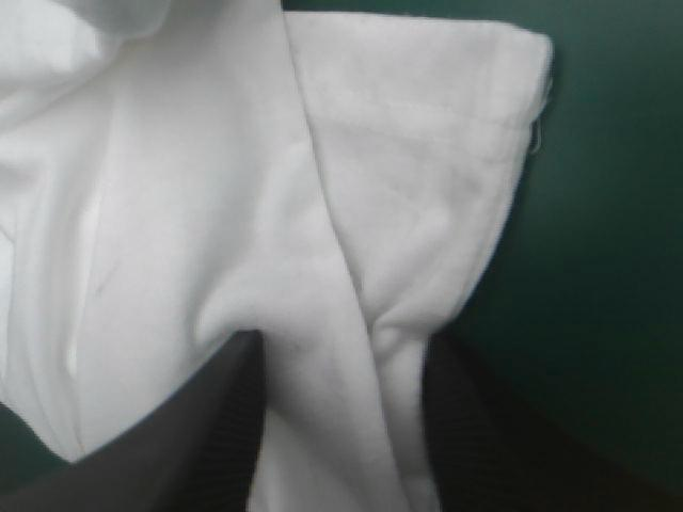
Prompt: Estimate depth: point (641, 205). Use centimetres. Just the number.
Response: 9.2

Prompt: Point (323, 388) vs point (69, 483): is the first one farther from the camera? (Y/N)
Response: Y.

Prompt: Using depth, how far is point (677, 96) from point (69, 483) in centimetres? Just the number.
Response: 10.3

Prompt: Find the depth of point (533, 42). Use centimetres. Just the number.
Response: 9.3

Prompt: For point (677, 96) and point (535, 396), whose distance to the camera is larger?
Response: point (535, 396)

